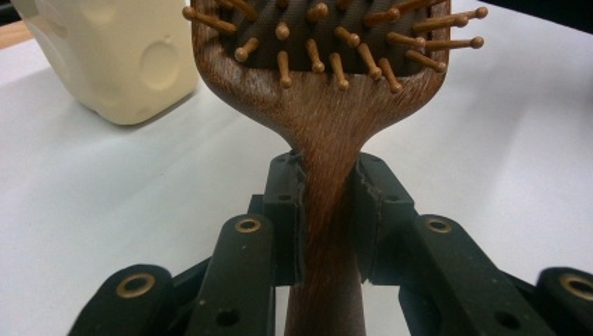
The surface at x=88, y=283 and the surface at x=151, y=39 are 15.0 centimetres apart.
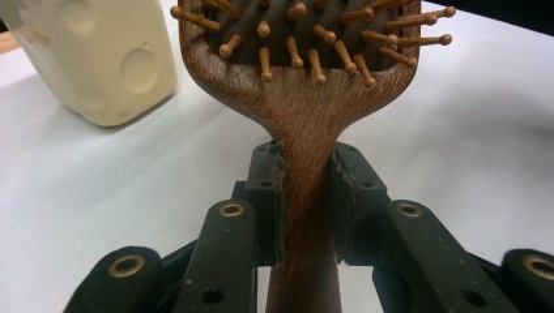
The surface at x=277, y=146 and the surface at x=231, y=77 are 2.4 centimetres apart.
